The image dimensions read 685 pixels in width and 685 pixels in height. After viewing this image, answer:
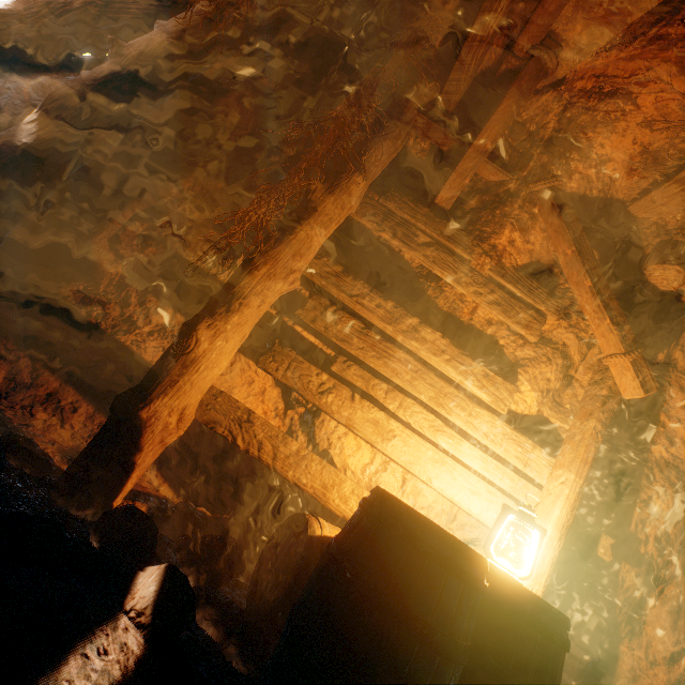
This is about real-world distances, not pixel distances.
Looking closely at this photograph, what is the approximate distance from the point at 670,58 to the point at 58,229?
4.53 metres

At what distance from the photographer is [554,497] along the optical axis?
2.38m

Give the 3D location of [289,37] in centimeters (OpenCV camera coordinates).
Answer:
(-49, -282, 317)

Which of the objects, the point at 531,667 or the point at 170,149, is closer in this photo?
the point at 531,667

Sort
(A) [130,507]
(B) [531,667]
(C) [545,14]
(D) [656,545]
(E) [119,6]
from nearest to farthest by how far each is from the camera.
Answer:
(B) [531,667], (A) [130,507], (C) [545,14], (D) [656,545], (E) [119,6]

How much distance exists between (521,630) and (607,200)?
3.25 metres

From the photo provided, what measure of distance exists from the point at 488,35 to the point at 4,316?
416 centimetres

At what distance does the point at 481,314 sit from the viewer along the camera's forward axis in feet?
10.1

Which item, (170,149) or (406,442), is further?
(170,149)

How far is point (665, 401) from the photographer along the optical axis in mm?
3145

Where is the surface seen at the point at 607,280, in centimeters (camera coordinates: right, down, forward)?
(229, -53, 296)

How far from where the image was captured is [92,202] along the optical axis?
9.34ft

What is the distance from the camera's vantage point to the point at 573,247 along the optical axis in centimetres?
272

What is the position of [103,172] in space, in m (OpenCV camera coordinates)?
(-2.03, -1.44, 2.90)

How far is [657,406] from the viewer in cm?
313

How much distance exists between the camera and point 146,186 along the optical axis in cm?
303

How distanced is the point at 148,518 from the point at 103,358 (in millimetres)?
1467

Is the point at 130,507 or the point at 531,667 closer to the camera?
the point at 531,667

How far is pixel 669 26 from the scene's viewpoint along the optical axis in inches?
83.7

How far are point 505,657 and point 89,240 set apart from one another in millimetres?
3848

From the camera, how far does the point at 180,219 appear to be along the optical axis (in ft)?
10.0

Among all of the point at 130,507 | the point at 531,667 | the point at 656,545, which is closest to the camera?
the point at 531,667

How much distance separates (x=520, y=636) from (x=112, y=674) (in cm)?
158
